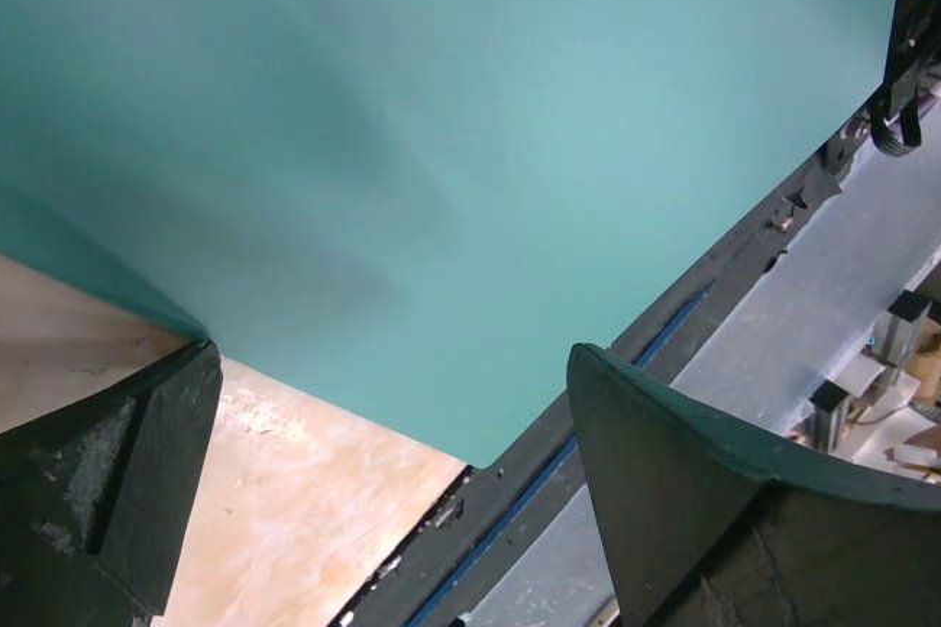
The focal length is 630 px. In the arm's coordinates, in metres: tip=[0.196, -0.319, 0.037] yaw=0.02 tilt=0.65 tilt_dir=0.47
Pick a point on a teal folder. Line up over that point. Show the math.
Teal folder: pixel (382, 149)
Going straight down, the gripper lands at: (331, 306)
Gap right in the picture ~ 0.014 m
Gap up in the picture ~ 0.042 m
Picture right, in the arm's axes = (cos(yaw), sin(yaw)) = (cos(0.02), sin(0.02)) = (1.000, 0.020)
Picture up, in the arm's axes = (-sin(yaw), cos(yaw)) = (-0.020, 1.000)
Move = gap right * picture right + gap up * picture up = 0.014 * (1.000, 0.020) + 0.042 * (-0.020, 1.000) = (0.013, 0.042) m
Goal = tip + move = (0.196, -0.319) + (0.013, 0.042) = (0.209, -0.277) m
Distance to move = sqrt(0.013**2 + 0.042**2) = 0.044 m
Lined up before moving (within 0.02 m)? 0.044 >= 0.02, so no
